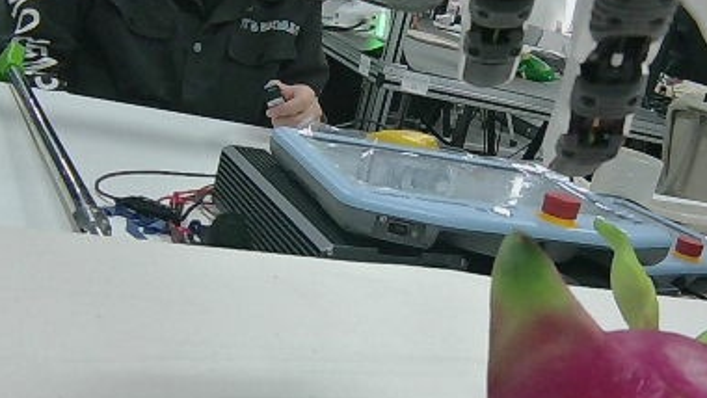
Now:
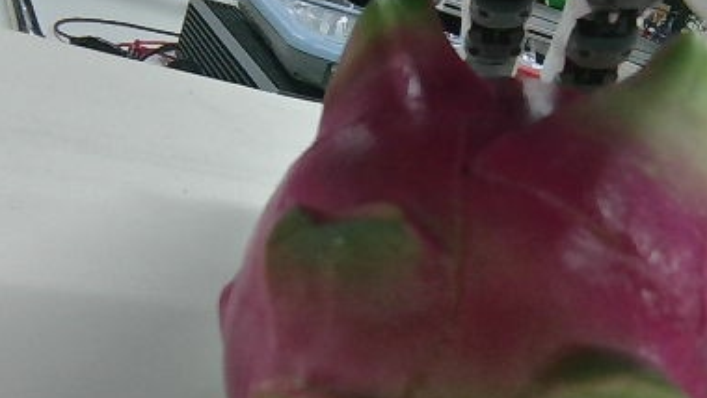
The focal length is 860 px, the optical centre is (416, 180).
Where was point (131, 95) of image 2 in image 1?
[228, 292]
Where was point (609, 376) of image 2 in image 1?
out of view
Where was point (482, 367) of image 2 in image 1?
out of view
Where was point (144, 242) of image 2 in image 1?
out of view
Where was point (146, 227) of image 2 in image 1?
out of view
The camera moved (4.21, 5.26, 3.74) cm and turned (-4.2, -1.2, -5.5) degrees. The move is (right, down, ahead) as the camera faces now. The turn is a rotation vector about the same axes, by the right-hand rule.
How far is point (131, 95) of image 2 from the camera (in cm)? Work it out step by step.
Match in image 1: (228, 292)
Lens distortion: small
Without the rotation = (228, 292) rotated by (4.2, 1.2, 5.5) degrees = (241, 211)
Parallax in y = 211 - 95 = 116 px
Pixels from centre = 211 - 180 = 31 px
Depth = (focal length * move down - pixels from centre * move ahead) / parallax = (860 * 5.26 - 31 * 3.74) / 116 = (4523.6 - 115.94) / 116 = 4407.66 / 116 = 38.0 cm
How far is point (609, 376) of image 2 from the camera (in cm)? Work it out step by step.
Match in image 1: out of view, so can't triangulate
Depth by eye ≈ 11.6 cm
